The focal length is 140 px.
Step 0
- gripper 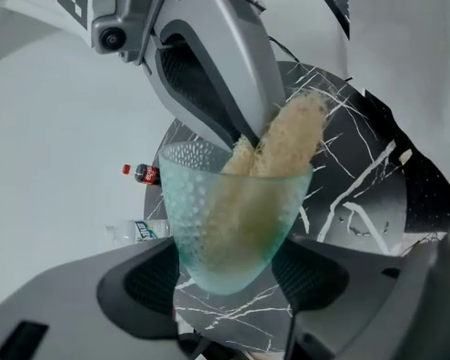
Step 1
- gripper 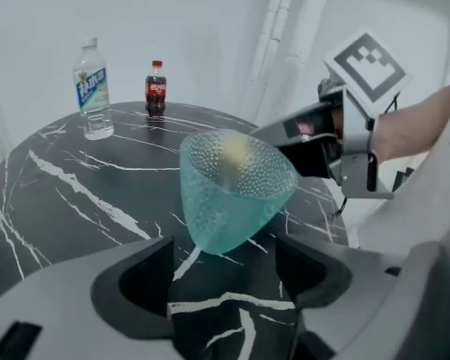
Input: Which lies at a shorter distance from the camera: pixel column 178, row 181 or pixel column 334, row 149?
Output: pixel column 334, row 149
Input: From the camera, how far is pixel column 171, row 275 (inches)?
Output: 3.7 in
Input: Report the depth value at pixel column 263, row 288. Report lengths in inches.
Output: 4.4 in
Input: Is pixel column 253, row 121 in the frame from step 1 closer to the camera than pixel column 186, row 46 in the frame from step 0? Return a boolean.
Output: false
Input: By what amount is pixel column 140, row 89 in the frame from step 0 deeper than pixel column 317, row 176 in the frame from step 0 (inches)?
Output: 17.0 in
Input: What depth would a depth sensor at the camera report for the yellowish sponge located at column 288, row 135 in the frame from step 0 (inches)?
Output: 1.9 in
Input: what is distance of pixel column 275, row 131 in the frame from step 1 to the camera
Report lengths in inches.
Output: 5.7 in
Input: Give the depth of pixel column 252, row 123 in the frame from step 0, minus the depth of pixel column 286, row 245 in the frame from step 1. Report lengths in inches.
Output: -1.2 in
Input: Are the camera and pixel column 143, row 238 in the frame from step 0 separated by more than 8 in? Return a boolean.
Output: true
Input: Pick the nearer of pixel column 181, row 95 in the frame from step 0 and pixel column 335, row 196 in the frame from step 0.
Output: pixel column 181, row 95 in the frame from step 0
